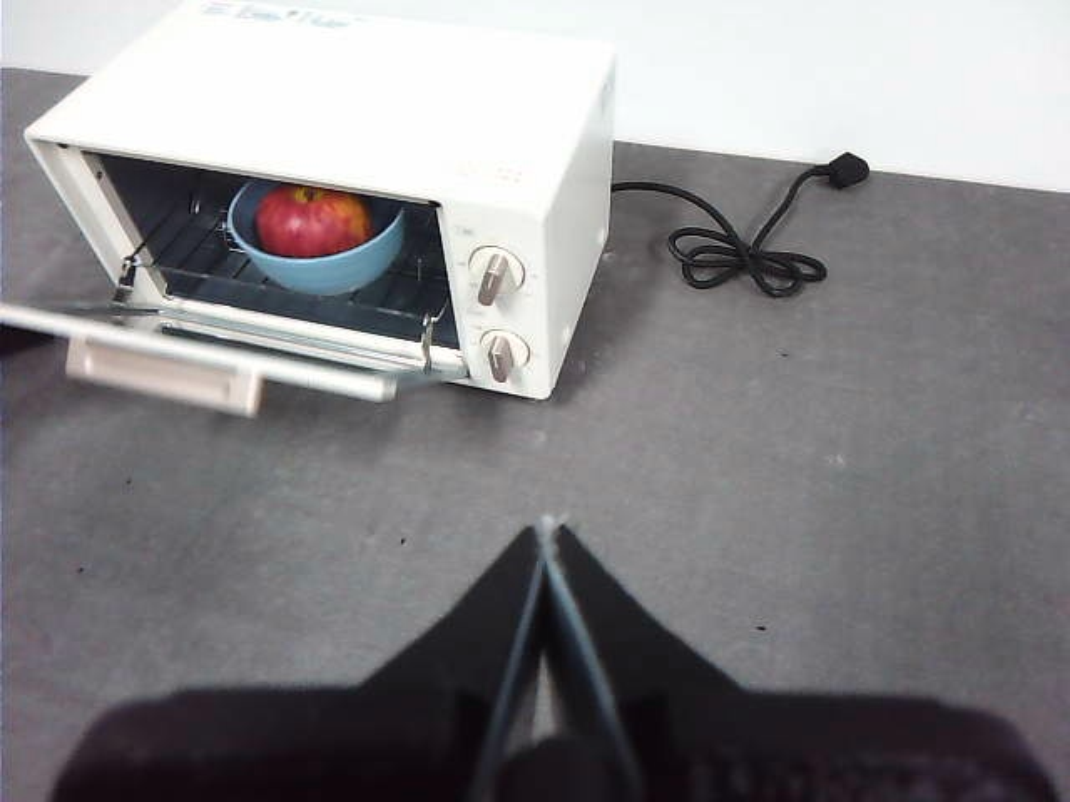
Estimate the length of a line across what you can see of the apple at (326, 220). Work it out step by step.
True size ≈ 7.5 cm
Edges: (256, 220), (370, 220)
Size in the image = 370 − 256 = 114 px
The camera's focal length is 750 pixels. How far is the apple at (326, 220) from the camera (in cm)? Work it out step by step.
Depth = focal length × true size ÷ size in the image = 750 × 7.5 ÷ 114 = 49.3 cm
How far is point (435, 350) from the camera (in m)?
0.57
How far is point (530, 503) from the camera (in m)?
0.55
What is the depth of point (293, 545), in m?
0.53
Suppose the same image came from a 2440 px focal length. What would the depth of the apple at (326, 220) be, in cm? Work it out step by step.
Depth = focal length × true size ÷ size in the image = 2440 × 7.5 ÷ 114 = 160.5 cm
